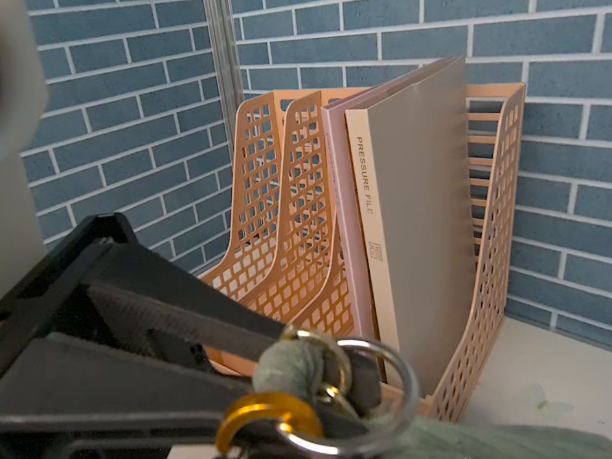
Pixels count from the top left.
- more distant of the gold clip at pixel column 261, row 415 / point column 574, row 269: point column 574, row 269
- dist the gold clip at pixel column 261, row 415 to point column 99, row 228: 9 centimetres
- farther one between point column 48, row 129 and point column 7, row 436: point column 48, row 129
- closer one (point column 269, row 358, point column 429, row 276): point column 269, row 358
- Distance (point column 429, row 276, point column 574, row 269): 25 centimetres
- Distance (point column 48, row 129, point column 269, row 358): 63 centimetres
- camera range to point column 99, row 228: 14 centimetres
